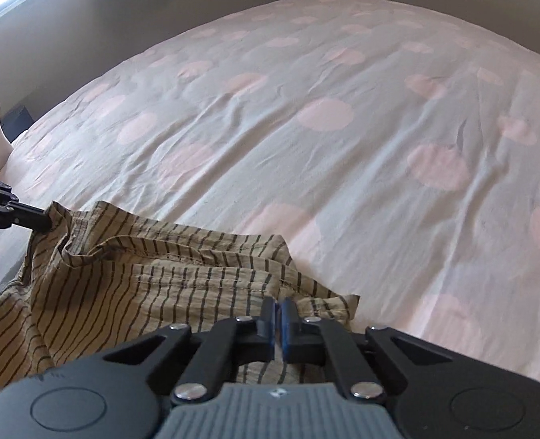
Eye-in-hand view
Between the surface at x=373, y=231 and the surface at x=136, y=195, the one more in the foreground is the surface at x=373, y=231.
The surface at x=341, y=246 sits 21.0cm from the camera.
The straight-line distance between the surface at x=341, y=246 and the surface at x=373, y=231 is 2.9cm.
Seen from the camera, the surface at x=430, y=5 lies further off than the surface at x=391, y=209 by about 91.2cm.
Measured from the camera, the surface at x=477, y=125 is 28.5cm away.
From where the picture was taken, the surface at x=177, y=221 is about 24.5cm away.
